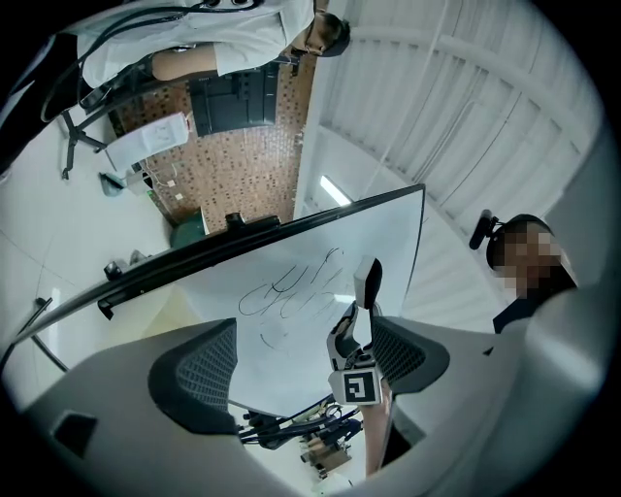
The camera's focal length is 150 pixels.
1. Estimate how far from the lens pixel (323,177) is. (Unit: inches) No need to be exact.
Somewhere near 85 in.
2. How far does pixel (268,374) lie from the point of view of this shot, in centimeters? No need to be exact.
It's about 32 cm away.
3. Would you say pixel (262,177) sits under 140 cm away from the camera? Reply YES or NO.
NO.
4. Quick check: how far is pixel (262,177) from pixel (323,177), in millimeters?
Roughly 1046 mm.
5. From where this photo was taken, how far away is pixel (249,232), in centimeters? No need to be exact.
Depth: 19 cm.
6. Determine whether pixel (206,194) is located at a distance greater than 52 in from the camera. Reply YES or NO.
YES.
